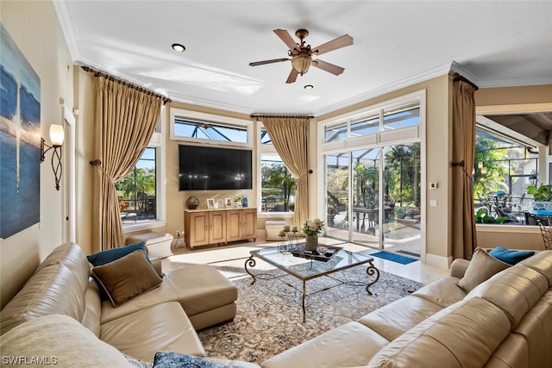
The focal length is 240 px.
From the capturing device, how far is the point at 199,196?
17.8 feet

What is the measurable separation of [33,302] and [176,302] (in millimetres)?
1003

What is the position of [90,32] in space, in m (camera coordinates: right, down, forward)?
(-2.23, -1.82, 2.93)

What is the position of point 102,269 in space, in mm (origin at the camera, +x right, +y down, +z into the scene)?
(-1407, 691, 1982)

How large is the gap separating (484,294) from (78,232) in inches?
178

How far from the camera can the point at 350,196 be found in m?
5.55

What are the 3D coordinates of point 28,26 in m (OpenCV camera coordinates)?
(-1.73, -1.10, 1.71)

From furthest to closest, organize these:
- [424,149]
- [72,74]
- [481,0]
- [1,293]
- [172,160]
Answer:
[172,160] → [424,149] → [72,74] → [481,0] → [1,293]

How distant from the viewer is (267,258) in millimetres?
3053

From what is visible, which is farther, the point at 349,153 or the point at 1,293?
the point at 349,153

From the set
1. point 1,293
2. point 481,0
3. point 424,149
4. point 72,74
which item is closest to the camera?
point 1,293

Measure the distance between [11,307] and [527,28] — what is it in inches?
201

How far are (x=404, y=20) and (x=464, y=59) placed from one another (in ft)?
5.20

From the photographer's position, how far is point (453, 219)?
3.94 meters

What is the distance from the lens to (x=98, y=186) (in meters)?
3.86

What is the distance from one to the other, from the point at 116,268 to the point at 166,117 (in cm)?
369

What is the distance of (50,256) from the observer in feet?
5.84

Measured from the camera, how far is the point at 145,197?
4820 mm

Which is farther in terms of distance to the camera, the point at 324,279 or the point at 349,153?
the point at 349,153

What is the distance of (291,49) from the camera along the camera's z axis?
9.15 ft

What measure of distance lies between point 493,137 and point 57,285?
6.46m

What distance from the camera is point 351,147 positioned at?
5398 millimetres

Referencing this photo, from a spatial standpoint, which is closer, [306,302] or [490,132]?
[306,302]
